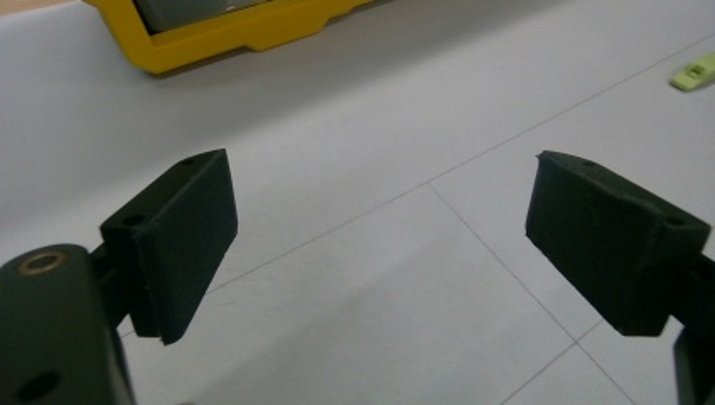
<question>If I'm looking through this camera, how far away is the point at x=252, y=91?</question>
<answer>226 mm.</answer>
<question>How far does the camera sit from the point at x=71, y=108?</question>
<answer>217 mm.</answer>
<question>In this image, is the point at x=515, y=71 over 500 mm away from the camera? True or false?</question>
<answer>False.</answer>
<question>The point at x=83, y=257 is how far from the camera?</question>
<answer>65 mm.</answer>
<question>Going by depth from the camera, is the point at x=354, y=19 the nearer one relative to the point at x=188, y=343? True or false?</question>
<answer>False.</answer>
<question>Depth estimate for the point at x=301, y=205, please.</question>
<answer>177 mm.</answer>
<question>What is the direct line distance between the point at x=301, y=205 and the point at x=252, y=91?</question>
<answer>93 mm.</answer>
